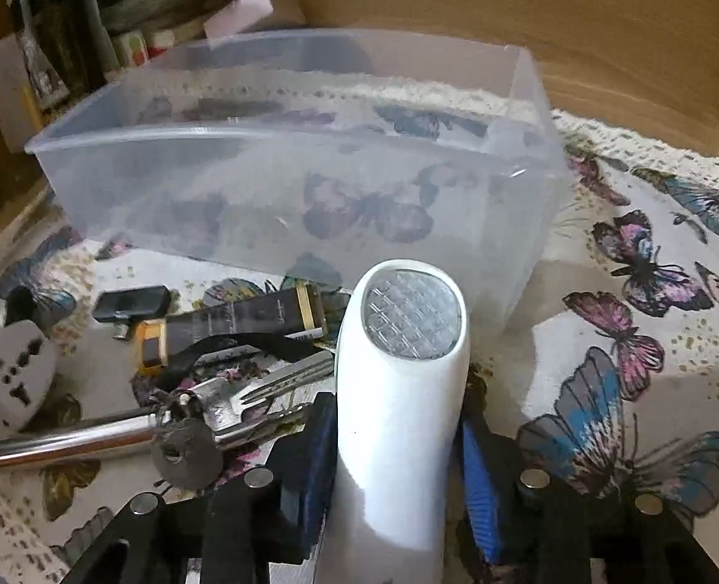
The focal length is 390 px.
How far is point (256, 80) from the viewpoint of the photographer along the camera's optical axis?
0.278m

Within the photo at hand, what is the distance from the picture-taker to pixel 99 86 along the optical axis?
10.44 inches

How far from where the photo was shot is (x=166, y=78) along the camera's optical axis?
235 millimetres

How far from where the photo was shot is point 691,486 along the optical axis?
0.078m

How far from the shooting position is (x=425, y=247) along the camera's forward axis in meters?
0.129

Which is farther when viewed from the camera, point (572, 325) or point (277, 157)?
point (572, 325)

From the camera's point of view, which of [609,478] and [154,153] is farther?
[154,153]

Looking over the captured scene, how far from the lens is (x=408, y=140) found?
0.338 ft

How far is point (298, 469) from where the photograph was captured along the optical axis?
8.1 centimetres

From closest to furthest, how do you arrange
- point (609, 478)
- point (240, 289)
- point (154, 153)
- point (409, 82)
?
1. point (609, 478)
2. point (154, 153)
3. point (240, 289)
4. point (409, 82)

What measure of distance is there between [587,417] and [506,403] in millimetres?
33

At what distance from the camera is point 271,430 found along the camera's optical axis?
12.5 centimetres

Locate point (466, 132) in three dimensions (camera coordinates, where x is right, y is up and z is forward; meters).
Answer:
(0.075, 0.115, 0.254)

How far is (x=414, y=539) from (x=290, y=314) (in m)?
0.091

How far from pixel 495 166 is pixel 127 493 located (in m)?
0.161

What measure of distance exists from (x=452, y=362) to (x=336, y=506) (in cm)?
4.9

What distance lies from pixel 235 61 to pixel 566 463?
0.325 metres

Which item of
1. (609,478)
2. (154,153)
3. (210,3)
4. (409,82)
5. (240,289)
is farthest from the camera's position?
(210,3)

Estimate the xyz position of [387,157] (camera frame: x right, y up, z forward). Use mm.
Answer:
(7, 39, 106)

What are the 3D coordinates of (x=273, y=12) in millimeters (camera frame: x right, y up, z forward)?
(-79, 239, 262)

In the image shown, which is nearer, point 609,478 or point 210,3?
point 609,478

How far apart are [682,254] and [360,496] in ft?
0.727

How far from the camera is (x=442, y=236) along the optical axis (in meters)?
0.122
